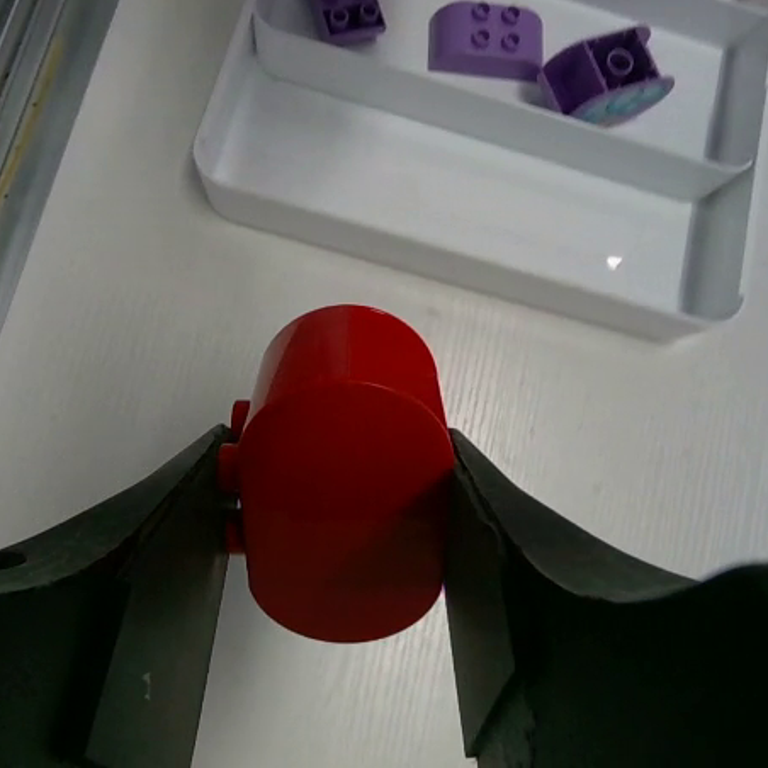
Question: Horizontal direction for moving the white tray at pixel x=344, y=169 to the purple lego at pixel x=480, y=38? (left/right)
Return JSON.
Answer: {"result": "right"}

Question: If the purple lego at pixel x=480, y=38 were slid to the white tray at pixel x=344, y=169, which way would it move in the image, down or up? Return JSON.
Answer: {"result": "down"}

